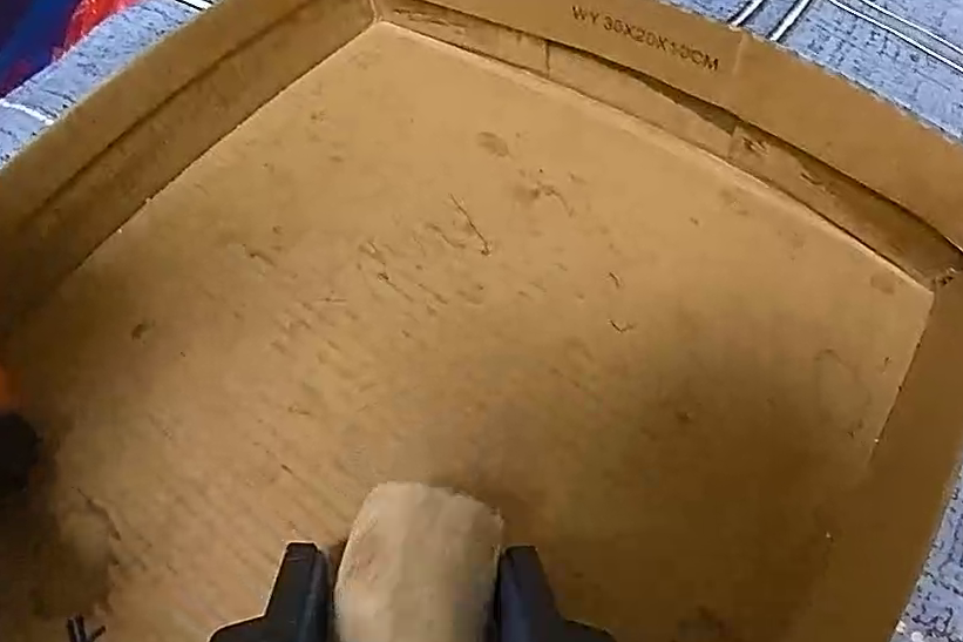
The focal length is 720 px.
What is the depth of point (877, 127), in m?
0.13
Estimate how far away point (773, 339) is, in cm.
14.6
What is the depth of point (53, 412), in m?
0.16
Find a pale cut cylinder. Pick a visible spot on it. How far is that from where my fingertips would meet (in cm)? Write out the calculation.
Where the fingertips would meet: at (409, 576), depth ≈ 12.9 cm
Pale cut cylinder: at (425, 551), depth ≈ 10.8 cm
Forward = object depth − fingertip depth = 10.8 − 12.9 = -2.1 cm
Right of the fingertips ≈ 0.2 cm
Down from the fingertips ≈ -1.0 cm
Total distance = √(forward² + right² + down²) = √((-2.1)² + 0.2² + (-1.0)²) = 2.3 cm
